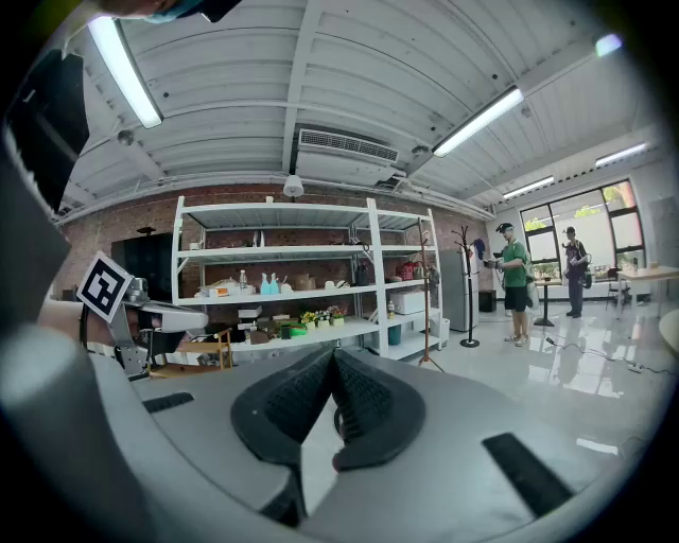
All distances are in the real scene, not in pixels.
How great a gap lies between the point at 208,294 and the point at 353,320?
159.7 centimetres

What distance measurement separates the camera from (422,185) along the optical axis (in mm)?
2773

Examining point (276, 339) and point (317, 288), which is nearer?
point (276, 339)

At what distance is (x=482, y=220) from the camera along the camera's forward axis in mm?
3668

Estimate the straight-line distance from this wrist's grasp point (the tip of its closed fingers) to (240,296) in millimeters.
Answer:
1375

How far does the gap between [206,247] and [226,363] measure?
1.365 metres

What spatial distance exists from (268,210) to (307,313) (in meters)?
1.134

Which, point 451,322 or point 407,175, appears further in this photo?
point 451,322

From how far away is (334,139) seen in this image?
146.5cm

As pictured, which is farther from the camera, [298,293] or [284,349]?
[284,349]

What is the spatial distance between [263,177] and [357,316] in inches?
86.67

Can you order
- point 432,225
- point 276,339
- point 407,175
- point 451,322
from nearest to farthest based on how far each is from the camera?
point 276,339 → point 432,225 → point 407,175 → point 451,322

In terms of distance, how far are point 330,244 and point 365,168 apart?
1.125 m

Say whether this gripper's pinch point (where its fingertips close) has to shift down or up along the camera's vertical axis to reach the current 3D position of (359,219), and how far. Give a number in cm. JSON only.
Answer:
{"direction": "up", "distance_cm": 71.8}

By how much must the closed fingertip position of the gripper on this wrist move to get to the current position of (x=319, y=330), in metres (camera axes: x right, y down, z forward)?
(-0.160, 0.557, 1.489)

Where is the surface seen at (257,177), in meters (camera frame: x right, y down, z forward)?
(-1.022, -1.221, 1.787)

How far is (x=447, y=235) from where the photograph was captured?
3.016 meters

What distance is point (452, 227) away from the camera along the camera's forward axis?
312.7 cm

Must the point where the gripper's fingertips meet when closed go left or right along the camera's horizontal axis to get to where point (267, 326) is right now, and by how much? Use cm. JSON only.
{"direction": "left", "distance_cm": 67.8}

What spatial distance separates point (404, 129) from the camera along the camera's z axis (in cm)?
150.5

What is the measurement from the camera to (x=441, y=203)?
8.920 ft

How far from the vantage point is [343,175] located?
2.011m

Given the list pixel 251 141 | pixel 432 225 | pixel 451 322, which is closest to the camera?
pixel 251 141

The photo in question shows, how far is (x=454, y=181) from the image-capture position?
8.425 feet

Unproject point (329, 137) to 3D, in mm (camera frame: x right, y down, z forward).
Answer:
(-71, -1453, 1436)

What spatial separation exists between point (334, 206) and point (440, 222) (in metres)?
2.708

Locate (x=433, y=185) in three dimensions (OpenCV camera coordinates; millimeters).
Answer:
(1984, -1763, 2742)
